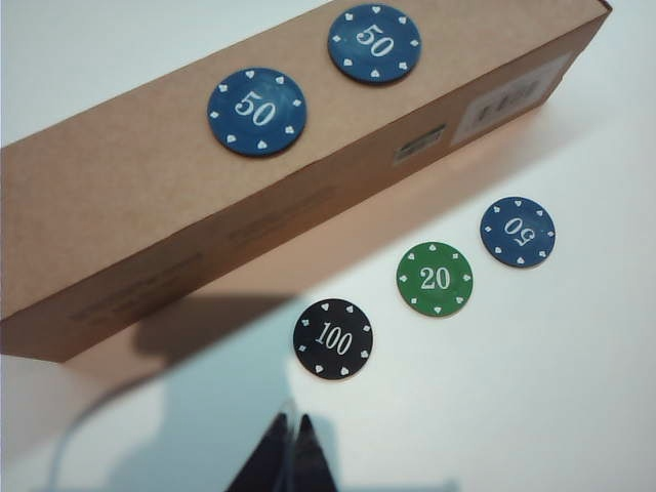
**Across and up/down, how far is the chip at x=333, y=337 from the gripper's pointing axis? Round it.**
right: 1 cm, down: 7 cm

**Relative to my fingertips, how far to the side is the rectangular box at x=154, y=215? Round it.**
left: 6 cm

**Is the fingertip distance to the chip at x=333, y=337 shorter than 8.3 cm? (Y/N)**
N

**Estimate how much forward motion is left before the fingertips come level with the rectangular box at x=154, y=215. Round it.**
around 9 cm

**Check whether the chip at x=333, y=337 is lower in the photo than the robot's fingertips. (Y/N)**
N

